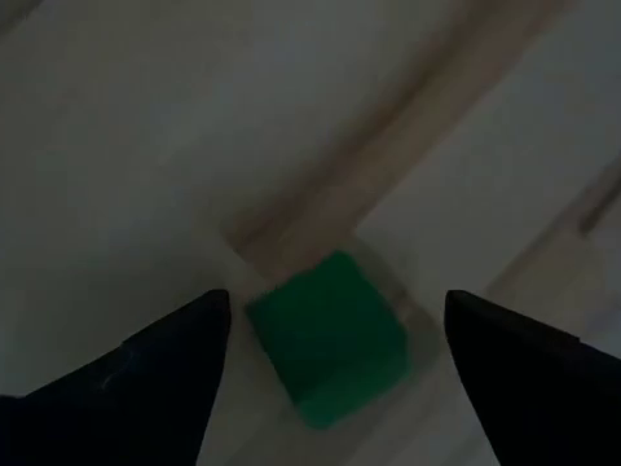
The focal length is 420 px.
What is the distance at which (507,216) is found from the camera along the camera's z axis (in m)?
0.12

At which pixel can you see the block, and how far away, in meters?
(326,339), 0.105 meters

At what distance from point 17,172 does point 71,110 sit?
0.76 inches

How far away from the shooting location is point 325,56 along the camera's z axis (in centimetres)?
11.0

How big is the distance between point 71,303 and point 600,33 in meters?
0.16

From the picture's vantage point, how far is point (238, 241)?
107mm

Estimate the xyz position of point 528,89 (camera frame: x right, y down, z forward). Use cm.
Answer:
(6.2, -4.1, 12.1)

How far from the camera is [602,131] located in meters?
0.13

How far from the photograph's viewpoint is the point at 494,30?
11.9 centimetres

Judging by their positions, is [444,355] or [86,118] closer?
[86,118]

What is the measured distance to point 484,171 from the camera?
119 mm

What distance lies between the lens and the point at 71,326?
0.328 ft

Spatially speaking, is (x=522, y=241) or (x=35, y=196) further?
(x=522, y=241)

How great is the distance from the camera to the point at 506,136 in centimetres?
12.0

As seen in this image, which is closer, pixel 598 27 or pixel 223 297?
pixel 223 297

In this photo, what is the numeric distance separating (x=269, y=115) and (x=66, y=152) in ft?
0.16

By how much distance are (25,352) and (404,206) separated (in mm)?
102

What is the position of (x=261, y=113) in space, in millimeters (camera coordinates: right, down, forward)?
(-12, -30, 107)
